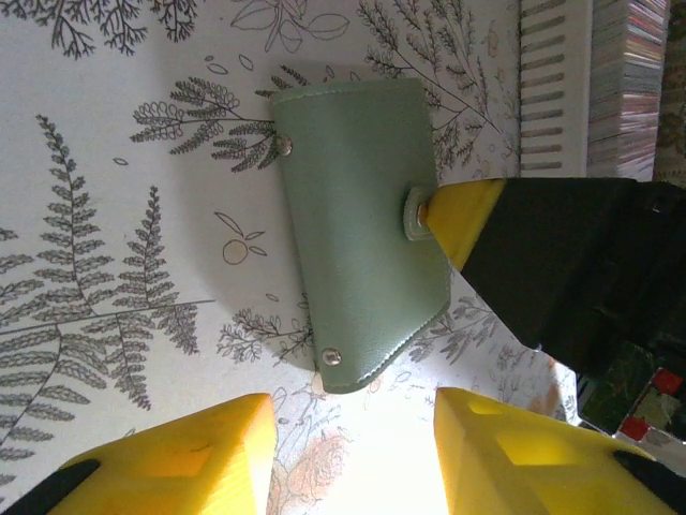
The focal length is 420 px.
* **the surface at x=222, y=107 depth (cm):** 12
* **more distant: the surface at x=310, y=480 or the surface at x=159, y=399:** surface at x=310, y=480
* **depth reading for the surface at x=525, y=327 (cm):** 13
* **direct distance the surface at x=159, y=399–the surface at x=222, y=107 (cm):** 9
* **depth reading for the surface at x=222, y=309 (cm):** 13
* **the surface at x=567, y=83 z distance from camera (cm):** 23
